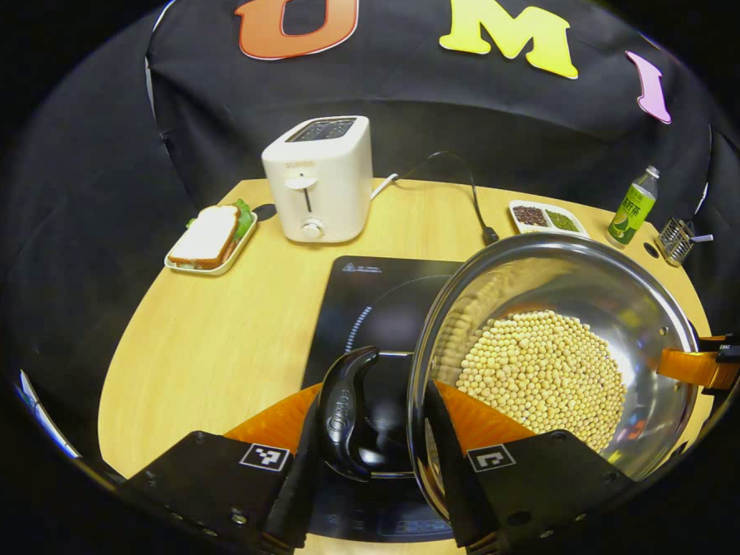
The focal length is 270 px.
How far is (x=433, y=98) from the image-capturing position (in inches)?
15.34

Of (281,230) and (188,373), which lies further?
(281,230)

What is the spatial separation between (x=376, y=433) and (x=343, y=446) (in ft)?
0.26

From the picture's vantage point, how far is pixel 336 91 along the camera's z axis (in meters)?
0.39

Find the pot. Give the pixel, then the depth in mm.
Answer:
[588,318], 188 mm

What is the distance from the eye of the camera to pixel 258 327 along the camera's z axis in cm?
27.7

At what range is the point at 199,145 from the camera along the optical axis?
0.47 metres

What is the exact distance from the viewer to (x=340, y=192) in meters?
0.30

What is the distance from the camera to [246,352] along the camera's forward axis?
10.03 inches

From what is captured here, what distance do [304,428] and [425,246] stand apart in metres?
0.31

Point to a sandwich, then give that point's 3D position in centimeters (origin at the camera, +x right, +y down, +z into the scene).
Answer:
(211,235), at (-22.8, -6.7, 32.8)

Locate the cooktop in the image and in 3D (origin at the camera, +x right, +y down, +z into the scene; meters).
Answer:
(377, 304), at (0.006, 0.028, 0.244)

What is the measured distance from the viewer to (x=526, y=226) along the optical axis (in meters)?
0.37

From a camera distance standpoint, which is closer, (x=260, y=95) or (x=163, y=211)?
(x=260, y=95)

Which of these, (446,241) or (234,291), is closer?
(234,291)

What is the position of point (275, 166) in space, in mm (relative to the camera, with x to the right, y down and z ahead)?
(-110, -143, 266)

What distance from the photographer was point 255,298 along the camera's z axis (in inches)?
11.96

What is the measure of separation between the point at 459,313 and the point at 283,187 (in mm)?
251

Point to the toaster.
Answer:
[318, 178]

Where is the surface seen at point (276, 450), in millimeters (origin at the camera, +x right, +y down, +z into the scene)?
(-34, 68, 70)

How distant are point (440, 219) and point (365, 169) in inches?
5.86
